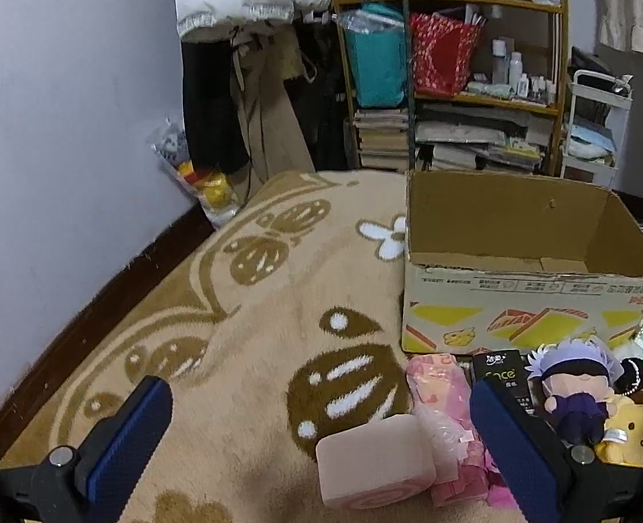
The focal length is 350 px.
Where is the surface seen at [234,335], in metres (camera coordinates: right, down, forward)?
(-0.090, 0.076, 0.356)

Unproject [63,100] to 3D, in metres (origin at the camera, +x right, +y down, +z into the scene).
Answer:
(-0.769, -0.493, 0.771)

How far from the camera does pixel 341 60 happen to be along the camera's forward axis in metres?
1.066

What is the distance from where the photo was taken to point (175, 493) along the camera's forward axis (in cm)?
23.4

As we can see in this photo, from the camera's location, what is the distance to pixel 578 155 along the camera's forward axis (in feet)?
2.699

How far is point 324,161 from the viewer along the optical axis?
125.4 centimetres

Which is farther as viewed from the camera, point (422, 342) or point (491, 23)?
point (491, 23)

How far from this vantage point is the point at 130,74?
930mm

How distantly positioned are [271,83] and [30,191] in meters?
0.820

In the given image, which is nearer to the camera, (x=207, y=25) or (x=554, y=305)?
(x=554, y=305)

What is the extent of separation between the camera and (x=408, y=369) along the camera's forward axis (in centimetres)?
29.1

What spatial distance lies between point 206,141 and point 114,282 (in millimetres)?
574

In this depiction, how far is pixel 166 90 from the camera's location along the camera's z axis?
106.2 cm

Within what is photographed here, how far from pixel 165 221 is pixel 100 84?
1.867 feet

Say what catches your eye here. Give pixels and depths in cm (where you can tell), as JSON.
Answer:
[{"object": "pink roll-shaped cushion", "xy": [373, 469], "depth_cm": 20.2}, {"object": "cardboard box", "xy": [528, 270]}, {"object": "black packet", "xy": [502, 377]}, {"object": "carpet", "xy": [223, 339], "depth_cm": 35.4}]

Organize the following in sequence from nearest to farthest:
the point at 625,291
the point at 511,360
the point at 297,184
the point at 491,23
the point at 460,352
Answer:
the point at 625,291
the point at 511,360
the point at 460,352
the point at 297,184
the point at 491,23

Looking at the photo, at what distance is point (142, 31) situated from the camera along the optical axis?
2.966 ft

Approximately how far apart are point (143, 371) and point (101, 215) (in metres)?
0.877
